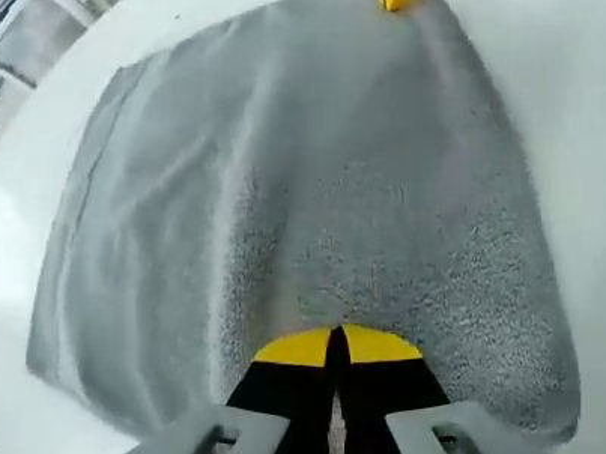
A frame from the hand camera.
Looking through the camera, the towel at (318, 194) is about 14.5 centimeters away.
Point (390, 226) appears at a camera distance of 13.0 centimeters.
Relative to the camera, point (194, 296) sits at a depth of 14.4 centimeters.
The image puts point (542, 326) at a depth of 9.3 centimeters.
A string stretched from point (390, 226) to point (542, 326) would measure 7.7 centimeters.
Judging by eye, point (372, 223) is 13.2 centimeters from the camera.
